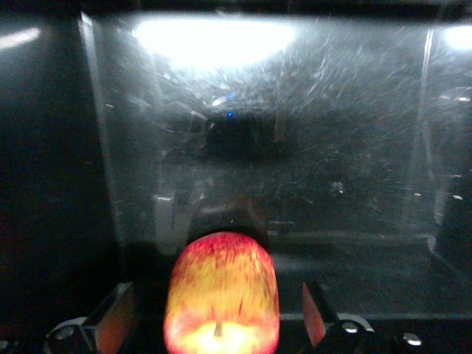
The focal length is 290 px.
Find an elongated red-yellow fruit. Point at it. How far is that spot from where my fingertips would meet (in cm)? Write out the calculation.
Where the fingertips would meet: at (220, 288), depth ≈ 16.4 cm
Elongated red-yellow fruit: at (222, 310), depth ≈ 14.6 cm
Forward = object depth − fingertip depth = 14.6 − 16.4 = -1.8 cm
Right of the fingertips ≈ 0.2 cm
Down from the fingertips ≈ 0.5 cm
Distance = √(forward² + right² + down²) = √((-1.8)² + 0.2² + 0.5²) = 1.9 cm
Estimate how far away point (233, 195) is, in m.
0.190
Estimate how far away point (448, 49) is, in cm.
16.0
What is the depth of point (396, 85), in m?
0.166
